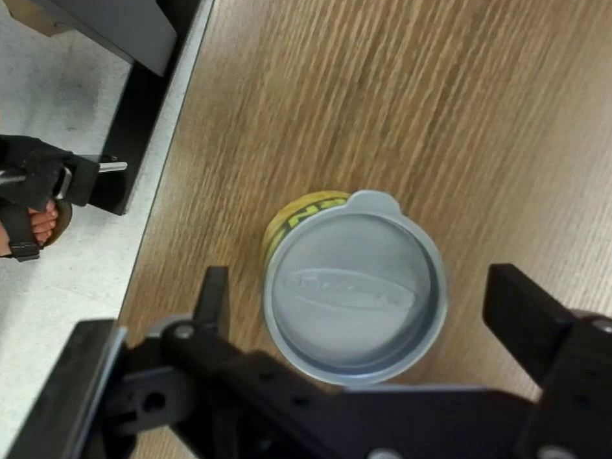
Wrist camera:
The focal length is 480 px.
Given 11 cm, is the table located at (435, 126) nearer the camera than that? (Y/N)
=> N
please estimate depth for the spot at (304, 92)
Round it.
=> 22 cm or so.
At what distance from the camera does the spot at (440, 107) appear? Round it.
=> I'd say 22 cm.
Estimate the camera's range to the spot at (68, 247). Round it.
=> That's 85 cm.
